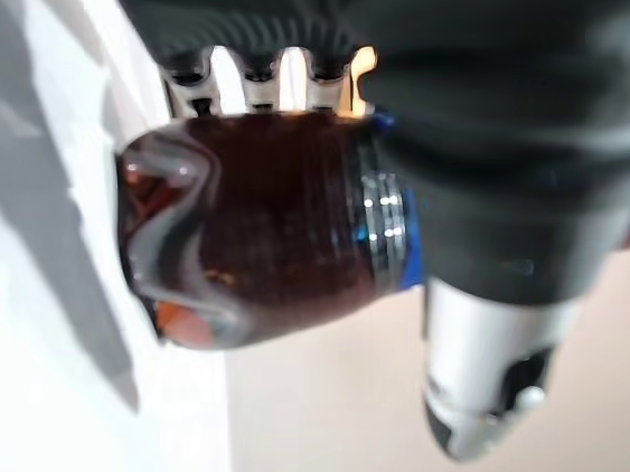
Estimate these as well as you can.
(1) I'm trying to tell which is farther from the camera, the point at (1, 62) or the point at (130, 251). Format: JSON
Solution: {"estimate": "point at (130, 251)"}
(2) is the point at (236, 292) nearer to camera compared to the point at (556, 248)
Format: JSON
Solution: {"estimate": false}
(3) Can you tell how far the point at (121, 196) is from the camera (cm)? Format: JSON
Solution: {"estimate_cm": 11.1}
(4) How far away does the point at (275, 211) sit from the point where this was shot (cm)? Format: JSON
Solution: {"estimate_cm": 10.8}
